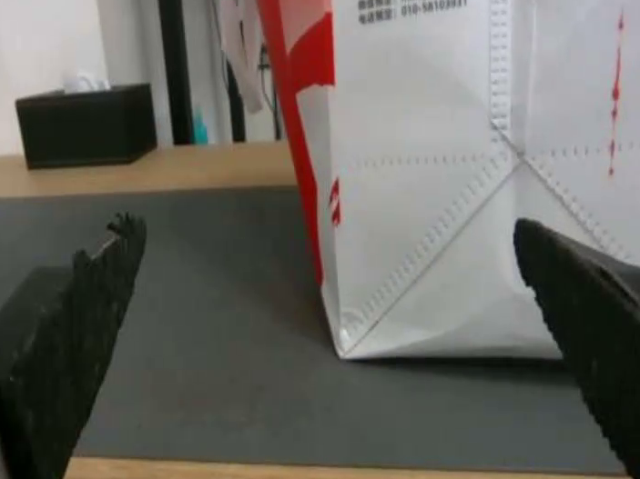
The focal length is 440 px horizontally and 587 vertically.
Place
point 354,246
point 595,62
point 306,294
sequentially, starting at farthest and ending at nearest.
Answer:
point 306,294 > point 354,246 > point 595,62

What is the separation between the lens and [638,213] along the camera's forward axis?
261mm

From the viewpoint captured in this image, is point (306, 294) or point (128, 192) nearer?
point (306, 294)

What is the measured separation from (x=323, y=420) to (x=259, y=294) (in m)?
0.135

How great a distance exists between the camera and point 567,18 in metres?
0.243

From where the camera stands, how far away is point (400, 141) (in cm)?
27.9

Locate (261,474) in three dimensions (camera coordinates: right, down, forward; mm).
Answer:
(-33, 99, 249)

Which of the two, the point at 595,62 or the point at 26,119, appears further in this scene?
the point at 26,119

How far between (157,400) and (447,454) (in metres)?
0.184

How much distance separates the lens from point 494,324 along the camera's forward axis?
0.963 ft

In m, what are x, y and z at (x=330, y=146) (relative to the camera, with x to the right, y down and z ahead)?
(0.006, -0.046, 0.293)

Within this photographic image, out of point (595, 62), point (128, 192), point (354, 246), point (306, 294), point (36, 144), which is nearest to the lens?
point (595, 62)

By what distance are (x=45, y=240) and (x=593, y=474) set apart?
54.4cm

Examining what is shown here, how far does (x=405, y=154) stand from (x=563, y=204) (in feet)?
0.306

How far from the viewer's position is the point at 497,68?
10.09 inches

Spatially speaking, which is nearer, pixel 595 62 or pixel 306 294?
pixel 595 62

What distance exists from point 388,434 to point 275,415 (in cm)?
7.0

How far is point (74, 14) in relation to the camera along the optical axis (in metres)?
0.825

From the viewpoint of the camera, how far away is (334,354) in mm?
324

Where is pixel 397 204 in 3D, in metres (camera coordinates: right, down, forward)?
(0.049, -0.017, 0.289)

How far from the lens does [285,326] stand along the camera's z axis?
35.2 cm

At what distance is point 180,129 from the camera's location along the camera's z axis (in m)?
1.016

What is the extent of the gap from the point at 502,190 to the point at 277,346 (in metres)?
0.176
